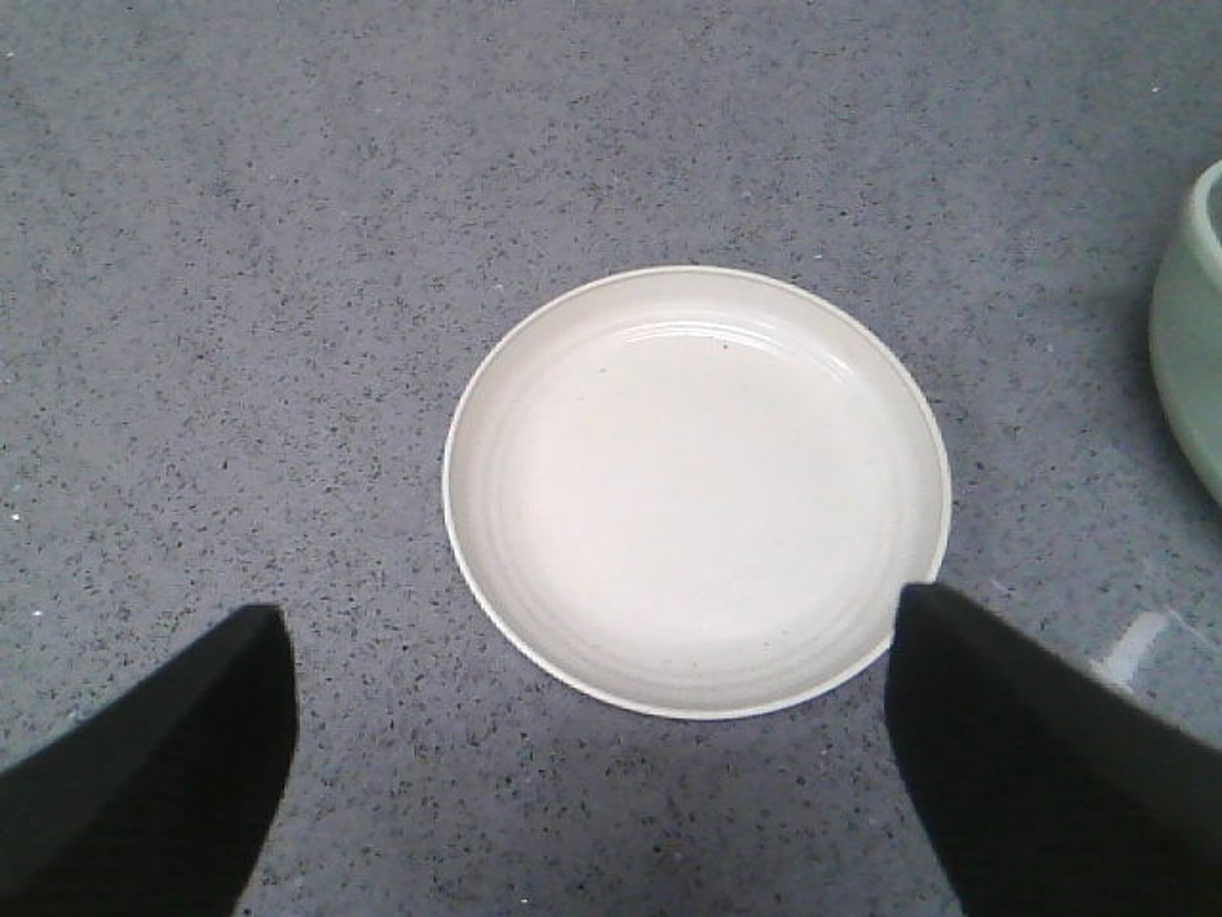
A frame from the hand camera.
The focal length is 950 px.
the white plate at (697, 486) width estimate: 19 centimeters
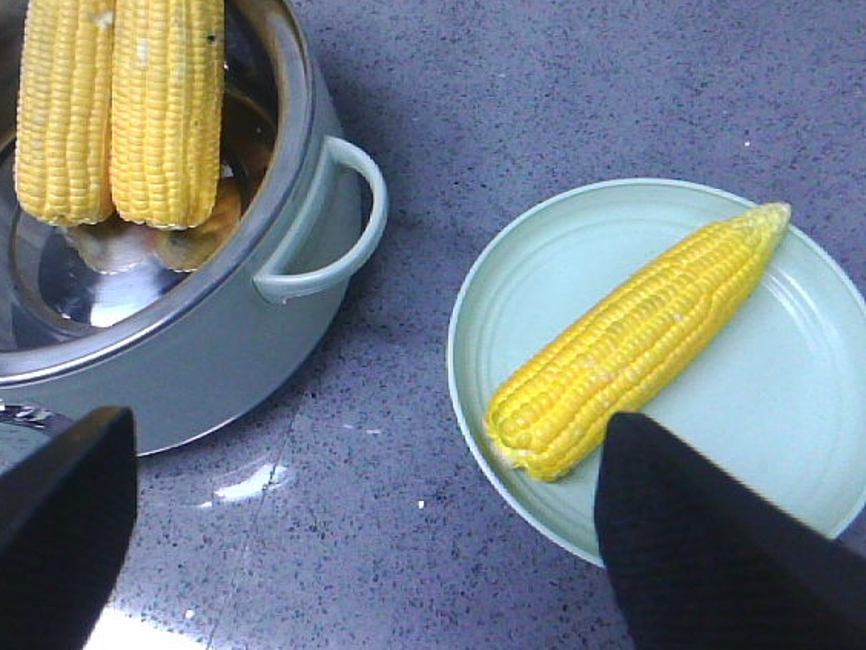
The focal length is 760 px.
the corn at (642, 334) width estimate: 5 centimeters
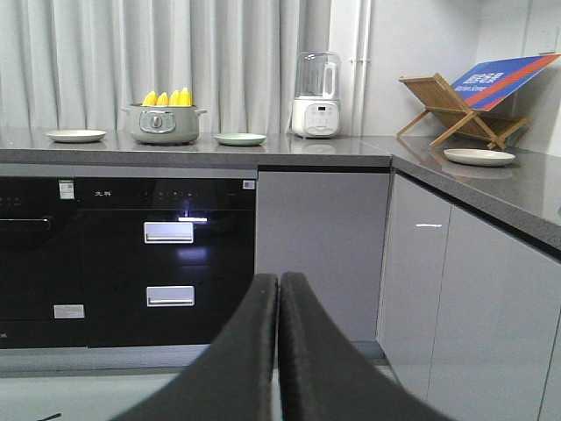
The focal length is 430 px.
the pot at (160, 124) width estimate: 13 centimeters
